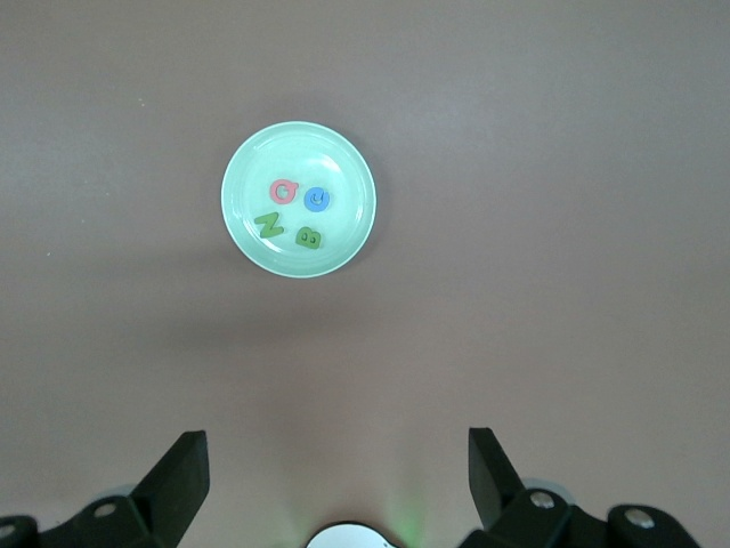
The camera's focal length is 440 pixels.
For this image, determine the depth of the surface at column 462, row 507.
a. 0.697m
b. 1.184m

a

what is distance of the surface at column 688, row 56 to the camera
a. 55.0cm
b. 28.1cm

a

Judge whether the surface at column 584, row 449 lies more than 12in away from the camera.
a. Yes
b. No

a

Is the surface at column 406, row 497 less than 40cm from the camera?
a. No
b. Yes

a

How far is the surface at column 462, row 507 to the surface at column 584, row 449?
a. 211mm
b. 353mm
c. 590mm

a

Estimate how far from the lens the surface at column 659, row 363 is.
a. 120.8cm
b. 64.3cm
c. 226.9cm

b

